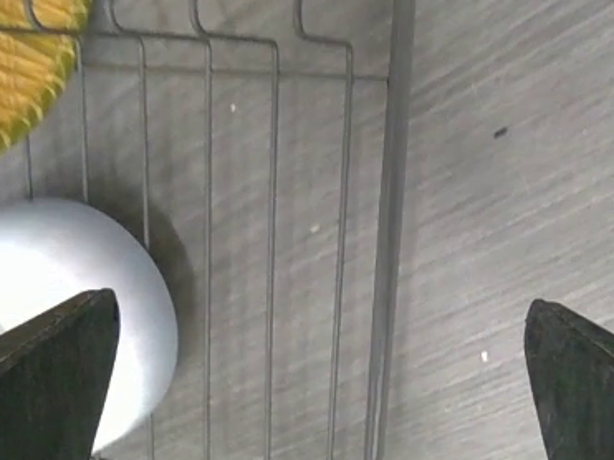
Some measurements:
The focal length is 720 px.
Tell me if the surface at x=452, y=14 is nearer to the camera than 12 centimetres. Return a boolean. false
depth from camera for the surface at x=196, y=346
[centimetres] That's 34.9 centimetres.
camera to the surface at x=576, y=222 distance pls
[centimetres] The camera is 27.9 centimetres from the surface at x=576, y=222.
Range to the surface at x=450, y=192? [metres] Somewhere near 0.293 metres.
